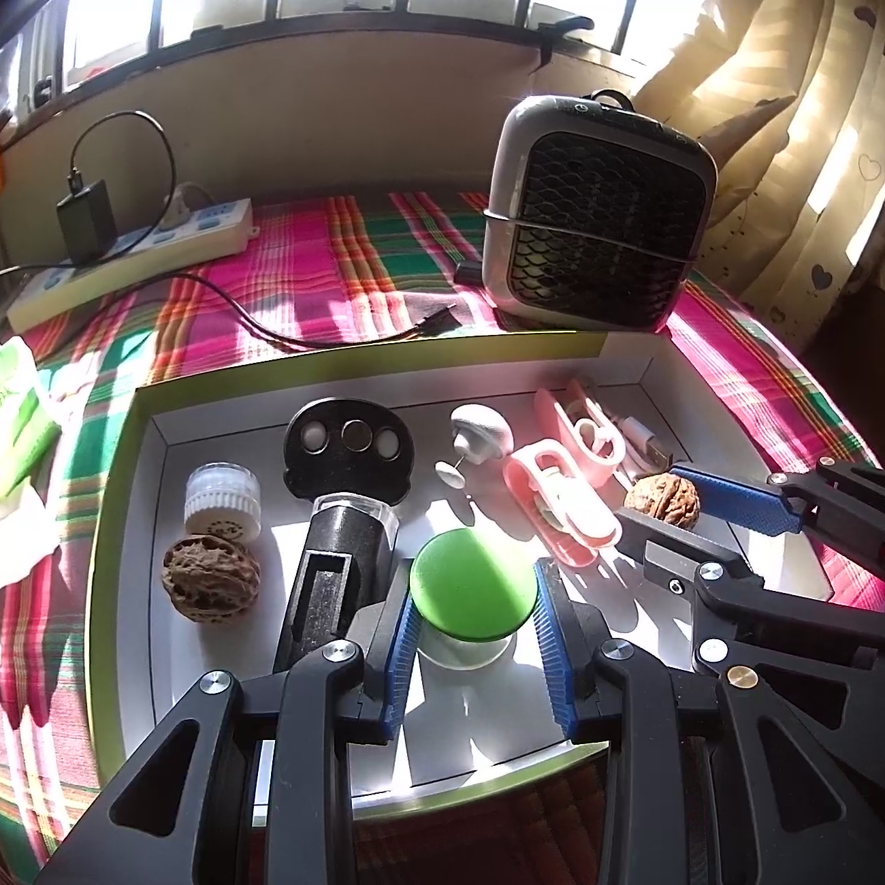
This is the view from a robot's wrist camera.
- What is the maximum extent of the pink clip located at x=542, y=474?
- 1.8 inches.
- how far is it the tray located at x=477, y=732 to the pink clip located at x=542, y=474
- 3.4 inches.
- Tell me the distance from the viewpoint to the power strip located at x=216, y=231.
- 9.4 inches.
